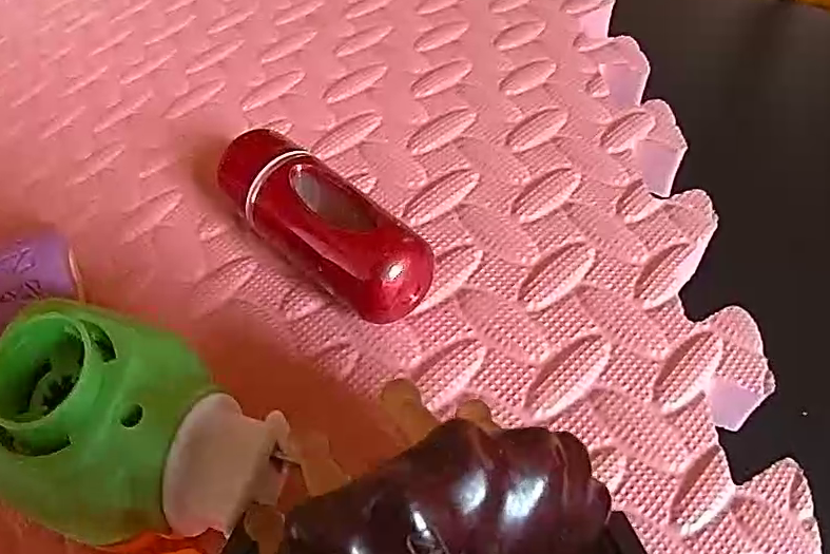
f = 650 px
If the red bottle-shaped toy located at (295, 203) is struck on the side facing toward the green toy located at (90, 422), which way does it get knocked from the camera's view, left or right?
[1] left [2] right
[2]
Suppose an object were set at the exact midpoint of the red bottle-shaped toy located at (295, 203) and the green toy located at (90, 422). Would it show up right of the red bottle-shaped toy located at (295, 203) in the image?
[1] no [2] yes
[1]
